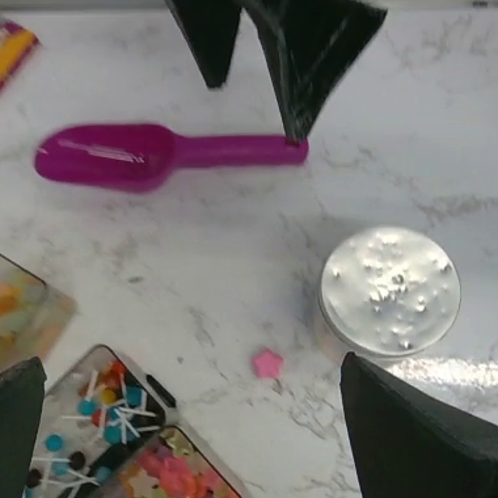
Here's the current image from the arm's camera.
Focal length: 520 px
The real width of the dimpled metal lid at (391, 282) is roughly 8 centimetres.
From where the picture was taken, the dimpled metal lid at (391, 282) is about 32 centimetres away.
